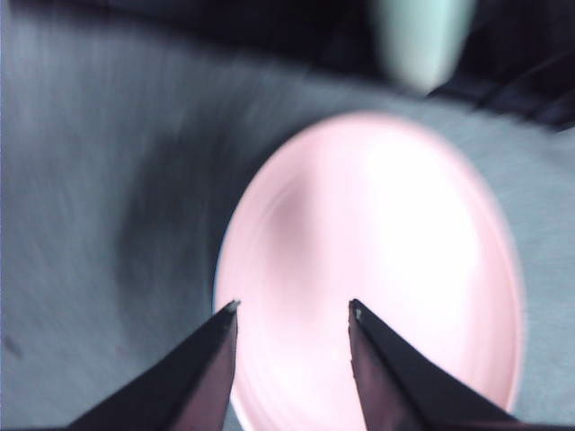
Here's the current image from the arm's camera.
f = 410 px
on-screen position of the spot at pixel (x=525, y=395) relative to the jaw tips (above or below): Below.
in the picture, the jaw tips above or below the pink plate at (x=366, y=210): Below.
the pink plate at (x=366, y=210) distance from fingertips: 14.1 cm.
